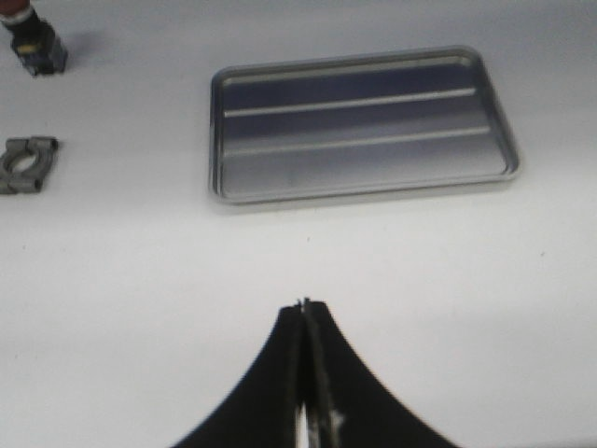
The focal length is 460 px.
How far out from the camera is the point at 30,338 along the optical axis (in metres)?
0.304

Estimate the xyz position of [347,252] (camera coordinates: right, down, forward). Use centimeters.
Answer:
(3.6, 2.7, 32.2)

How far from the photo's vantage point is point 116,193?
0.360m

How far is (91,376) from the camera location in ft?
0.948

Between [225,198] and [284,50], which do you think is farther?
[284,50]

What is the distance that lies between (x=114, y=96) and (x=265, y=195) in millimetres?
181

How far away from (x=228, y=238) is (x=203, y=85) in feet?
0.528

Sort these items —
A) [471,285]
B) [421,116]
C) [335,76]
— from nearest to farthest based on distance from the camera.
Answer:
[471,285], [421,116], [335,76]

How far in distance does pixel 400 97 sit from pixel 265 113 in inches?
4.55

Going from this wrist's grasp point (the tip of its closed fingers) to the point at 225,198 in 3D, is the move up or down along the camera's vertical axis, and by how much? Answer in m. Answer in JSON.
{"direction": "up", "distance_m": 0.043}

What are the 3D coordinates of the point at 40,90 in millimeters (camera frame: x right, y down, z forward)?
(-234, -113, 425)

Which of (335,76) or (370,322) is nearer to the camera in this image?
(370,322)

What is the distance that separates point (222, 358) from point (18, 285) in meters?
0.158

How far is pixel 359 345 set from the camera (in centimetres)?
28.8

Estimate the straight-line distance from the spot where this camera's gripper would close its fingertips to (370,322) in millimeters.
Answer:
188

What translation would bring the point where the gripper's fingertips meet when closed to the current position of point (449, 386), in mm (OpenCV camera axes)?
(87, 70, 156)

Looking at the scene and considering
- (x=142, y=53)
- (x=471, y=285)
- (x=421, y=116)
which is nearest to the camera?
(x=471, y=285)

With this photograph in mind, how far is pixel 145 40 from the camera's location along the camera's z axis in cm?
45.3

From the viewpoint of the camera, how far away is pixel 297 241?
32.9 centimetres

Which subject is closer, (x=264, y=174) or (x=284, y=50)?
(x=264, y=174)

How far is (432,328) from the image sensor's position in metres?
0.291

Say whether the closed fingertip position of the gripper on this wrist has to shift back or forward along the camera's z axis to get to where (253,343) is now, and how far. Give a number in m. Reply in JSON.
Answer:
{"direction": "forward", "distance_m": 0.176}

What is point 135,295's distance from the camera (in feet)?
1.034

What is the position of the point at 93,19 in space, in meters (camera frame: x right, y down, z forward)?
(-0.207, -0.199, 0.476)

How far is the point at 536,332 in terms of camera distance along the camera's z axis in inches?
11.24

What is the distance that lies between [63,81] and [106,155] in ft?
0.349

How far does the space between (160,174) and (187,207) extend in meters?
0.041
